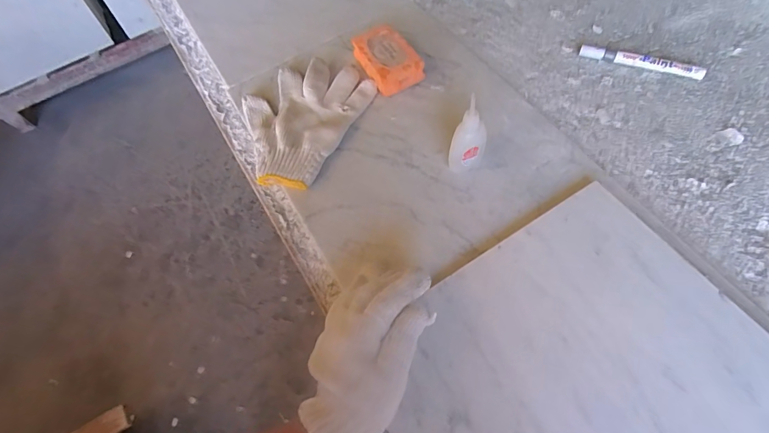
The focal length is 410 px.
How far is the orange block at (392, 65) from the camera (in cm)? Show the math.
Endpoints: (368, 30), (410, 86)
Physical span ~ 9.2 cm
Span in pixels = sqrt((410 - 368)**2 + (86 - 30)**2) = 70 px
Depth = focal length * physical span / span in pixels = 410 * 9.2 / 70 = 53.9 cm
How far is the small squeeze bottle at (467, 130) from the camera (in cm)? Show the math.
Endpoints: (475, 95), (450, 169)
Physical span ~ 8.0 cm
Span in pixels = sqrt((475 - 450)**2 + (169 - 95)**2) = 78 px
Depth = focal length * physical span / span in pixels = 410 * 8.0 / 78 = 42.1 cm
